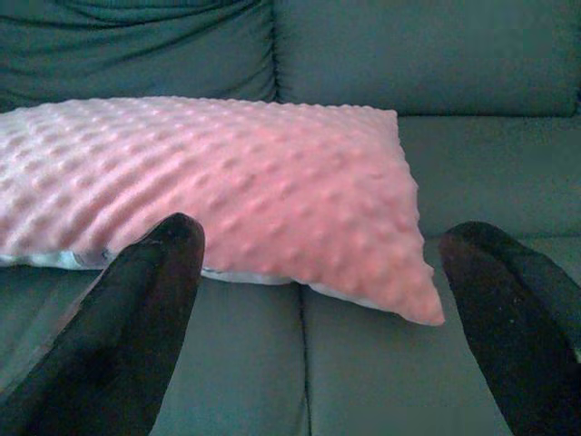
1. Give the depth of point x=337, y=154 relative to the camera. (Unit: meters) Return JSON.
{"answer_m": 0.251}
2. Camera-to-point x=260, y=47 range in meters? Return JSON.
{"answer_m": 0.590}
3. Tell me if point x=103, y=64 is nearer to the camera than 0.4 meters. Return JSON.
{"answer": false}
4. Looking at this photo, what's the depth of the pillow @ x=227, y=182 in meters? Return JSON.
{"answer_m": 0.237}
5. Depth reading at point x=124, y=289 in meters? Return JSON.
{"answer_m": 0.064}
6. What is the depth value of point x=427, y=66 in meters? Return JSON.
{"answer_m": 0.579}
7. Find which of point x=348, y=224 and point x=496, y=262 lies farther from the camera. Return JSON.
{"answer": "point x=348, y=224"}
